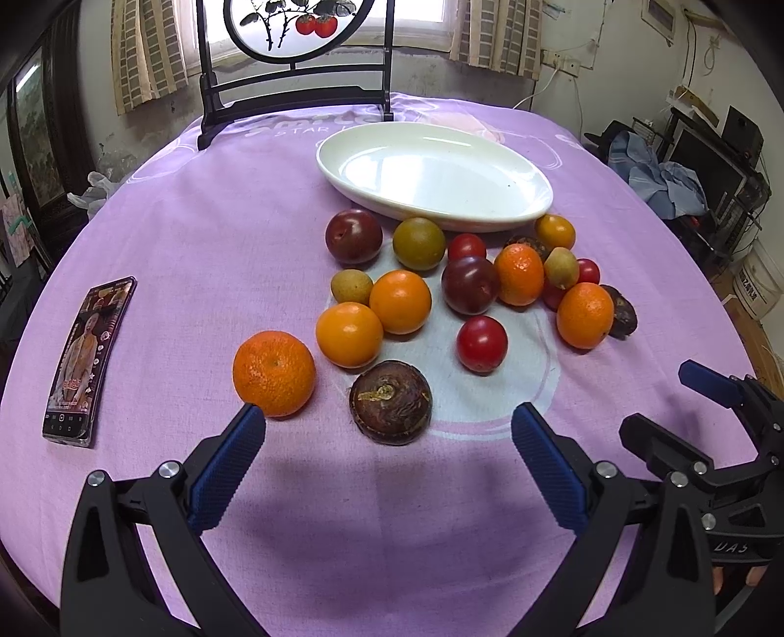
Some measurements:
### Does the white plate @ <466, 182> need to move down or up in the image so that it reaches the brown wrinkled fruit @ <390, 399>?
Down

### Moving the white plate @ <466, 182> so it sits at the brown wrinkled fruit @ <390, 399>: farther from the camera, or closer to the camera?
Closer

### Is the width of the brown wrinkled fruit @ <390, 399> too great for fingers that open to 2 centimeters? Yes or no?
Yes

